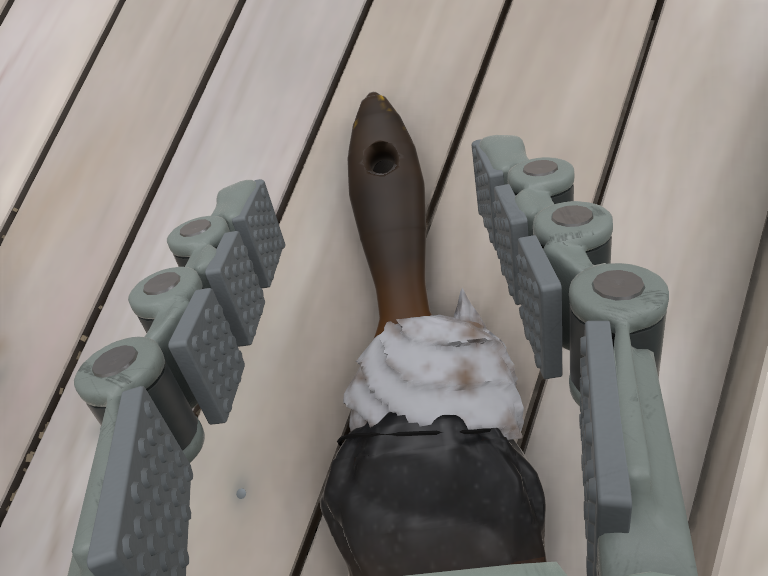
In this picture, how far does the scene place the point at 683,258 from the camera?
20.8 centimetres

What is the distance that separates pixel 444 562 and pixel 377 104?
0.164m

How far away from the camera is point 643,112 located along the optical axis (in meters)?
0.224

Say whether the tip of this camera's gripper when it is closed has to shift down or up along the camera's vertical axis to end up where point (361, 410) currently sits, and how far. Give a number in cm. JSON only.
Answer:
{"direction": "down", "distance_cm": 5.8}

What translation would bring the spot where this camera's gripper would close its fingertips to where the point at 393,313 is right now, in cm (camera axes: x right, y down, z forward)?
(0.6, 2.6, 5.1)

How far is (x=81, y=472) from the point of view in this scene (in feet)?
0.723

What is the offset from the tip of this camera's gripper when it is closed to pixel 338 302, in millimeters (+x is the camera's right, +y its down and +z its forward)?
(-15, 22, 74)

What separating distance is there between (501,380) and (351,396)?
0.051 metres

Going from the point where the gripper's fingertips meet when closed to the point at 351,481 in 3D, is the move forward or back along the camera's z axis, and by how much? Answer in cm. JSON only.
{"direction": "forward", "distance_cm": 3.6}

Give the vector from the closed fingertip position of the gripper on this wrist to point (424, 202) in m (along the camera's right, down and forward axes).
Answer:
(0.018, -0.015, 0.063)

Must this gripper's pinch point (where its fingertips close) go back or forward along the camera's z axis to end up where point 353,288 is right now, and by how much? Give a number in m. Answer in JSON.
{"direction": "forward", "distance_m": 0.074}

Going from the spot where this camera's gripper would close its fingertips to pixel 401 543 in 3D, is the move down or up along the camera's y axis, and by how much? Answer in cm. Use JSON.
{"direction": "down", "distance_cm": 9.6}

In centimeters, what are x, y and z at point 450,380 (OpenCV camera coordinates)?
(2.2, 3.0, 18.6)

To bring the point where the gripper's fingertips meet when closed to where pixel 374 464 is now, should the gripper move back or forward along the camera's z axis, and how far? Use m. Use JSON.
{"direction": "forward", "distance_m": 0.033}

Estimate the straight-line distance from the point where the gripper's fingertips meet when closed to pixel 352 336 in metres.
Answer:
0.079

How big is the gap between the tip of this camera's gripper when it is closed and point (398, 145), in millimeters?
75

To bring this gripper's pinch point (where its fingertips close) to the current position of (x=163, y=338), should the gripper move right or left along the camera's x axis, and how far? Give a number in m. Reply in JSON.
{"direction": "left", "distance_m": 0.039}

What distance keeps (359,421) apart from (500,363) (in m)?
0.052

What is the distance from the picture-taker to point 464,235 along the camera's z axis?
0.222 metres

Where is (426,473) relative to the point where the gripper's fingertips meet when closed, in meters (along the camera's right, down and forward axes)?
(0.016, 0.075, 0.030)
